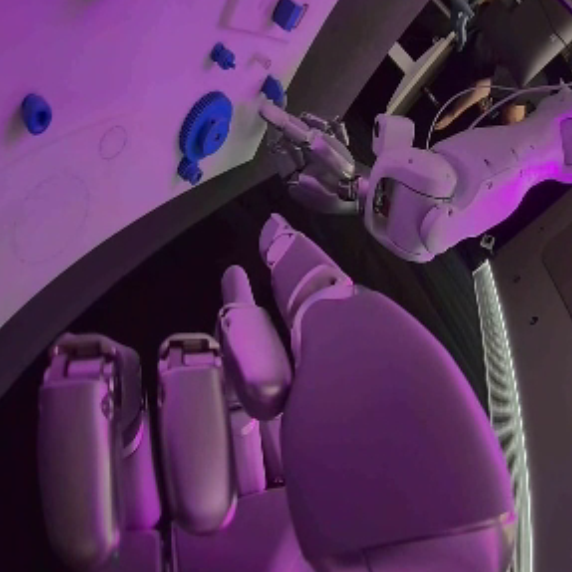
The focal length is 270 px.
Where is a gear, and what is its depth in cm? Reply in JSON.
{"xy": [204, 122], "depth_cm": 20.5}
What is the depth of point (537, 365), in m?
1.456
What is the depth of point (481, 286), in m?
2.482
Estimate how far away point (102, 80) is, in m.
0.101
